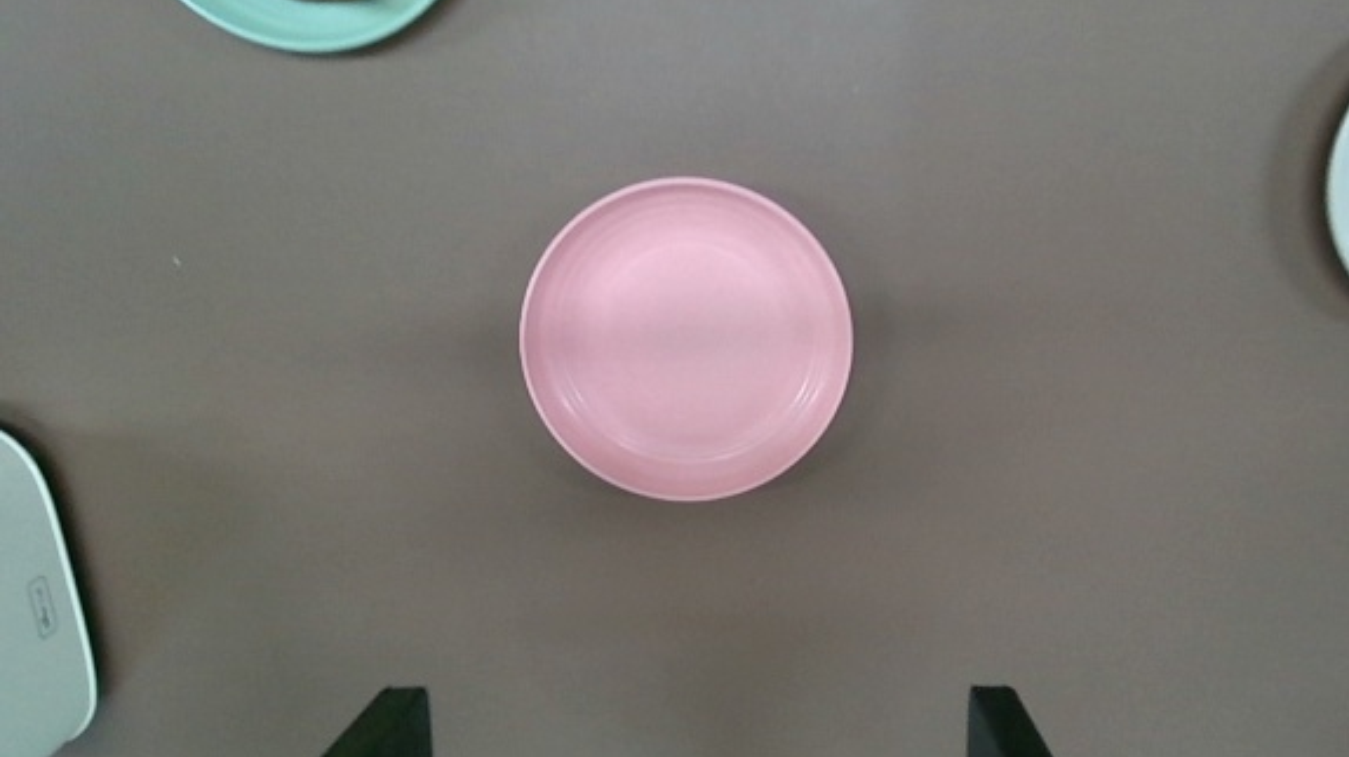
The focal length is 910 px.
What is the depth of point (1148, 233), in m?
0.562
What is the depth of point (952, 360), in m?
0.579
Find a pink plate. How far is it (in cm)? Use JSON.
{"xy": [685, 335], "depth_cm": 56.6}
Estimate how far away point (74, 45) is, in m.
0.511
